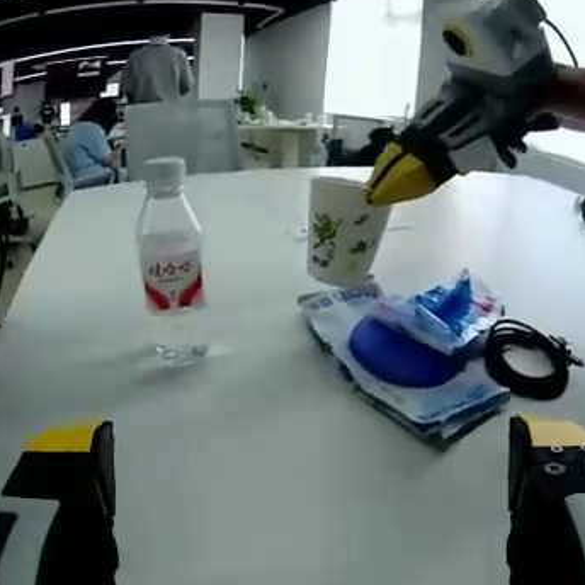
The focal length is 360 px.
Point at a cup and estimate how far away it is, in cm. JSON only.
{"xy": [344, 225], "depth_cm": 26.8}
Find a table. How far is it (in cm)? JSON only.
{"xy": [283, 536], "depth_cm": 17.2}
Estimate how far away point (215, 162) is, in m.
1.296
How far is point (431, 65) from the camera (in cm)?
275.1
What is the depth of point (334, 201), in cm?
26.4
